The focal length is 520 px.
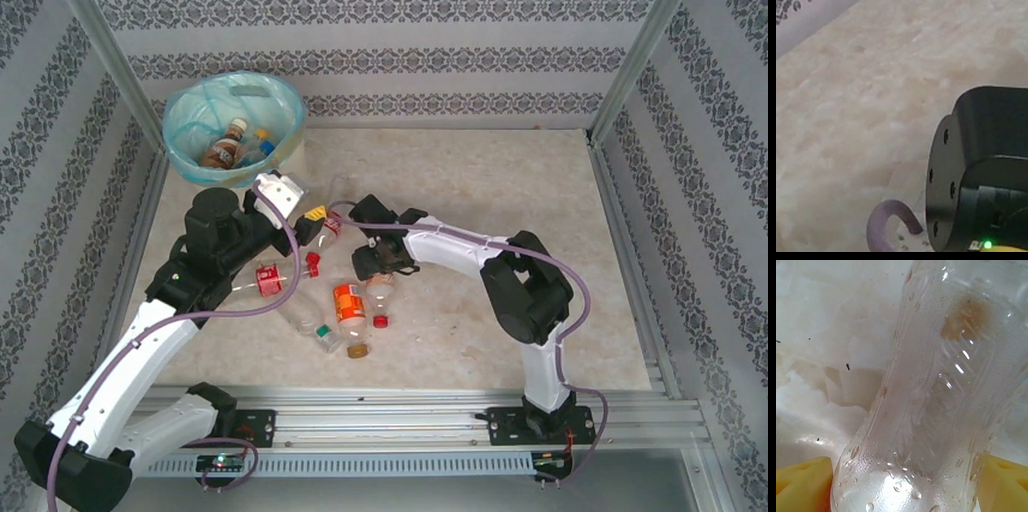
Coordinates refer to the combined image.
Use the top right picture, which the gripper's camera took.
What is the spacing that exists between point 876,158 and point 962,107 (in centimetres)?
34.3

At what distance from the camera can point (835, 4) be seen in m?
0.736

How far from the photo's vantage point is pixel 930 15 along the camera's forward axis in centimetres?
69.2

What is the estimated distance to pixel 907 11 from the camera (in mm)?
704

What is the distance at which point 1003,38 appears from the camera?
2.082 ft

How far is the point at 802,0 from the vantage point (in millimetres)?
687

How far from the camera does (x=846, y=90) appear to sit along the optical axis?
61.5cm

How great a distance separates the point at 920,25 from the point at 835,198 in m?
0.278

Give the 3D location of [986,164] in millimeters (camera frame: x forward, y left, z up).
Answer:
(182, -28, -13)

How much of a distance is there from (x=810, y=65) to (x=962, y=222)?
49.6 centimetres

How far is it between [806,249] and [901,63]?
260 mm

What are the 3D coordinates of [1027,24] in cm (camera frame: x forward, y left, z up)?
(64.7, -14.9, 12.4)

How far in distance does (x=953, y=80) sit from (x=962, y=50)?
54mm

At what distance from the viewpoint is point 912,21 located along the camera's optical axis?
687 mm

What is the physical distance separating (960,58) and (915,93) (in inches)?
2.94

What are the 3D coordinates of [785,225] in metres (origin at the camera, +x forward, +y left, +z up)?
(0.497, 0.112, -0.096)

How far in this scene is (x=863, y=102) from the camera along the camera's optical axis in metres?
0.596

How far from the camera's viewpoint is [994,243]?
0.200 metres
